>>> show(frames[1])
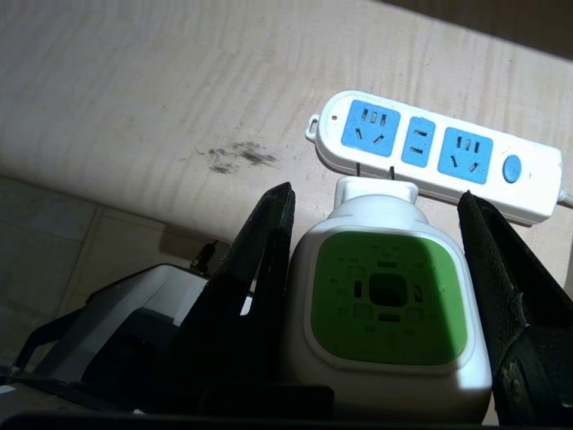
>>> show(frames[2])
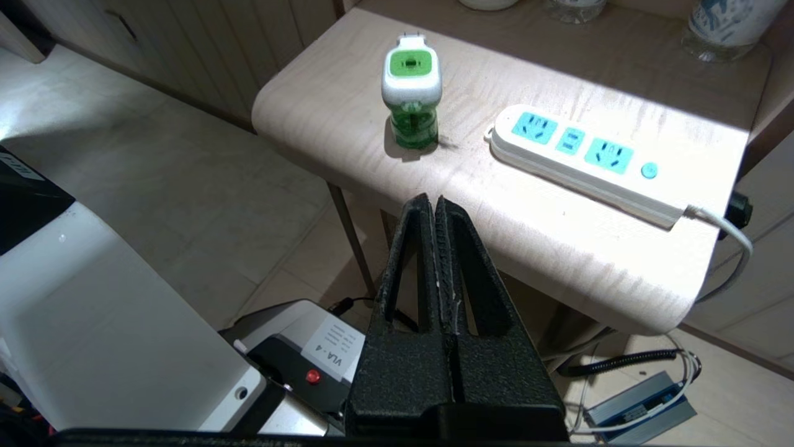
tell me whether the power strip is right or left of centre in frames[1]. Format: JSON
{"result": "right"}
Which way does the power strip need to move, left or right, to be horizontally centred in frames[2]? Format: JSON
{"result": "left"}
